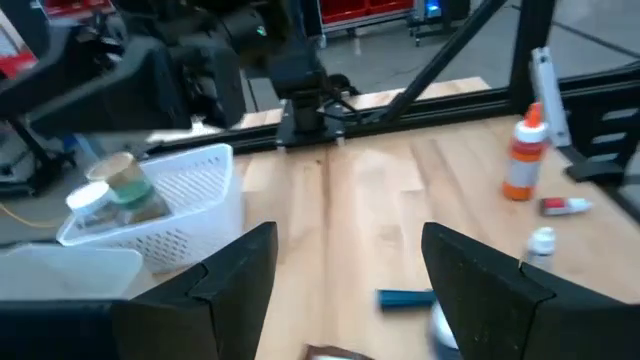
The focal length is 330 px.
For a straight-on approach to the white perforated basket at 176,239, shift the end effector 18 cm to the left and 13 cm down.
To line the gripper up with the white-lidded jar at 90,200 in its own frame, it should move 27 cm to the left and 9 cm down.
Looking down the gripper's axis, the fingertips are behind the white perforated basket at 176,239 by 22 cm.
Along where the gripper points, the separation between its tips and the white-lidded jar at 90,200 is 24 cm.
